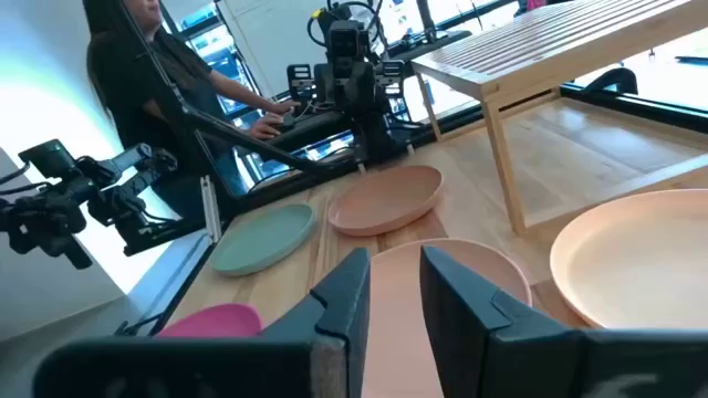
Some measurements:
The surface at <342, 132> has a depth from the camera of 1.133 meters.
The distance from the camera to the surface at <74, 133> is 2.281 meters.
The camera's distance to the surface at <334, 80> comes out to 0.558 meters.
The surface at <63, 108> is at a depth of 2.248 meters.
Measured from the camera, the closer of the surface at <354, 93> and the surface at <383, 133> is the surface at <354, 93>.
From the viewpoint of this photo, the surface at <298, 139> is 1.139 meters away.
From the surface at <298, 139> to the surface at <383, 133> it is 0.480 meters.
